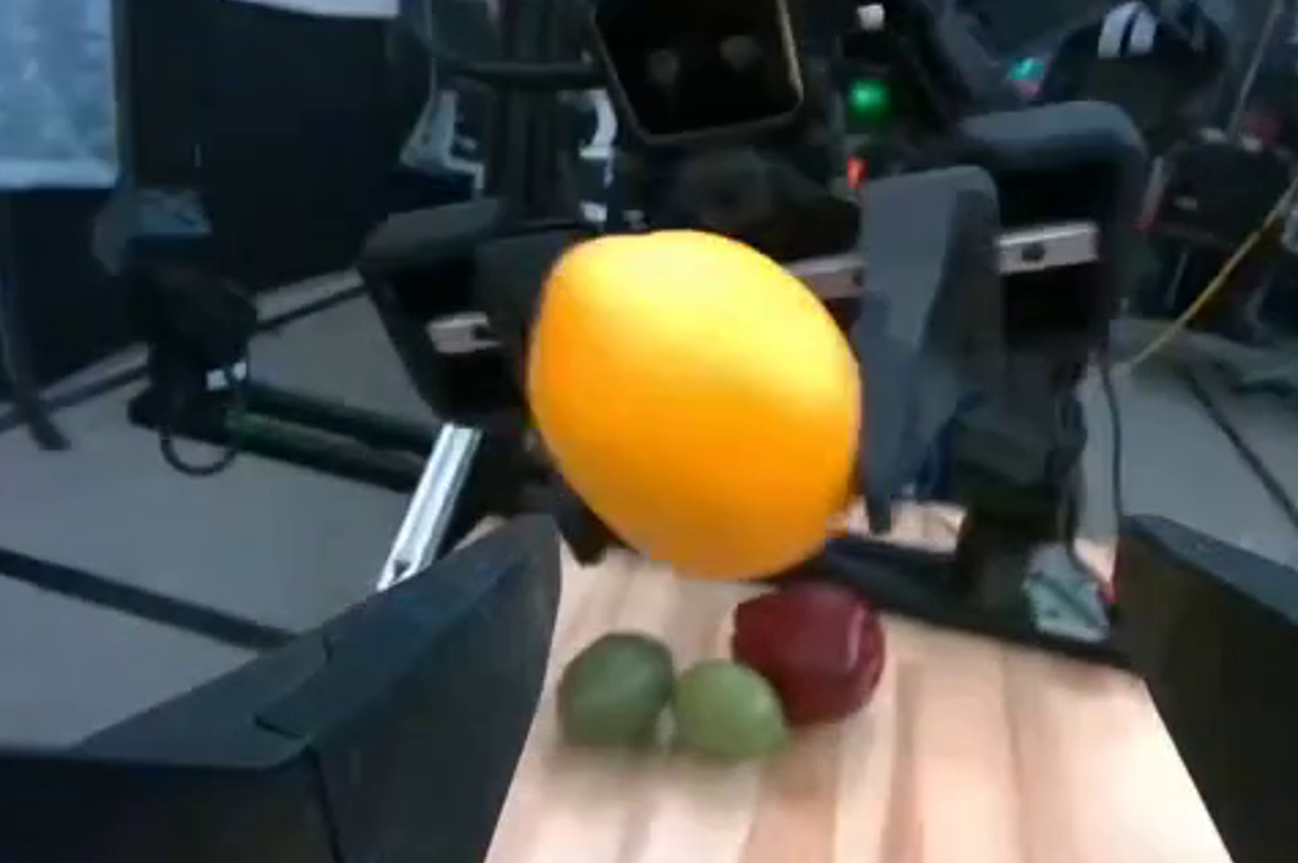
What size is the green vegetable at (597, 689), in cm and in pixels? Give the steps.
Real size ≈ 5.6 cm
Edges: (558, 689), (670, 689)
Size in the image = 670 − 558 = 112 px
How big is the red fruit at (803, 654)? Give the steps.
Real size ≈ 7.8 cm
Edges: (742, 663), (883, 643)
Size in the image = √((883 − 742)² + (663 − 643)²) = 142 px
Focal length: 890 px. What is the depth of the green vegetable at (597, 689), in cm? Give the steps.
Depth = focal length × real size / size in the image = 890 × 5.6 / 112 = 44.5 cm
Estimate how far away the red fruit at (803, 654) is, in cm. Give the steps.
Depth = focal length × real size / size in the image = 890 × 7.8 / 142 = 48.9 cm
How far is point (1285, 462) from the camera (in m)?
3.41
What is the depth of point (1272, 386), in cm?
411.7
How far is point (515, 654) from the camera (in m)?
0.09
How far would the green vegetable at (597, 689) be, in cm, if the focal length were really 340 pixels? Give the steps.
Depth = focal length × real size / size in the image = 340 × 5.6 / 112 = 17.0 cm
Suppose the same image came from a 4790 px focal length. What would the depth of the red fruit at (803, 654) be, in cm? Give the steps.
Depth = focal length × real size / size in the image = 4790 × 7.8 / 142 = 263.1 cm
